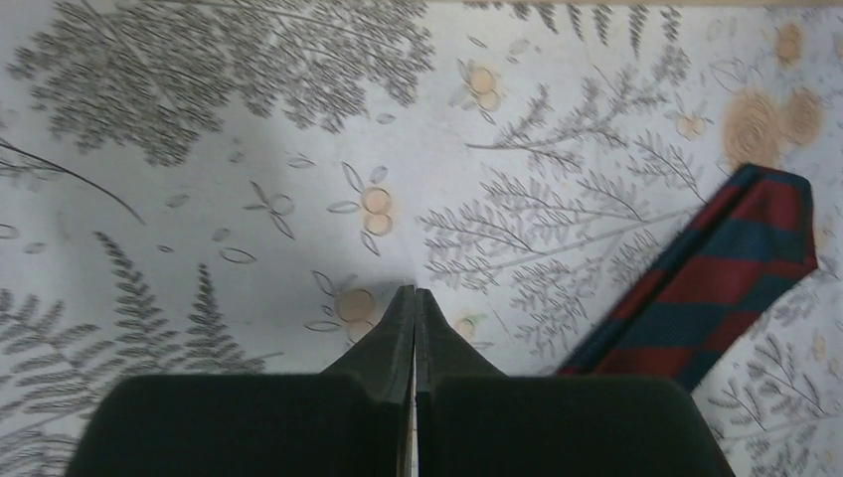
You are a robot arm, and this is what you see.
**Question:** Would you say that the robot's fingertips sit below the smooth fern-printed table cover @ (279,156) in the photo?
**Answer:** yes

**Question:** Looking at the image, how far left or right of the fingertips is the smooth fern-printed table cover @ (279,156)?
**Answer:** left: 4.4 cm

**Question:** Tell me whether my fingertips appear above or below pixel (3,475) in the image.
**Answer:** above

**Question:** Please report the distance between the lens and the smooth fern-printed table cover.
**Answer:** 13.6 cm

